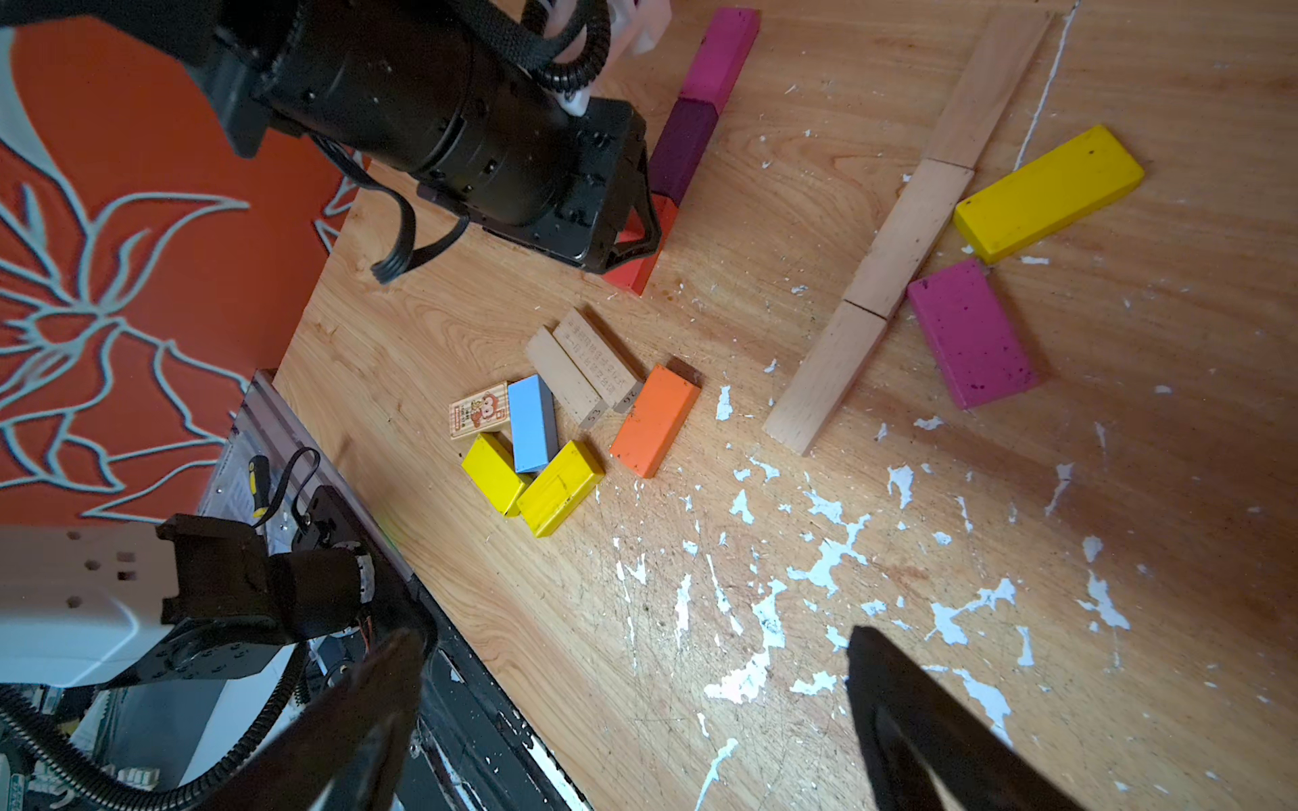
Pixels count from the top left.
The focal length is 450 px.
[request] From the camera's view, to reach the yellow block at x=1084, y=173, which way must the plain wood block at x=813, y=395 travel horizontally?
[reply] right
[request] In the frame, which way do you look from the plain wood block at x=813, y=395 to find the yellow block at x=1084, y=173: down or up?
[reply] up
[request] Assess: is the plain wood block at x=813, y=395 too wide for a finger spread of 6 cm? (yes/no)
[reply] no
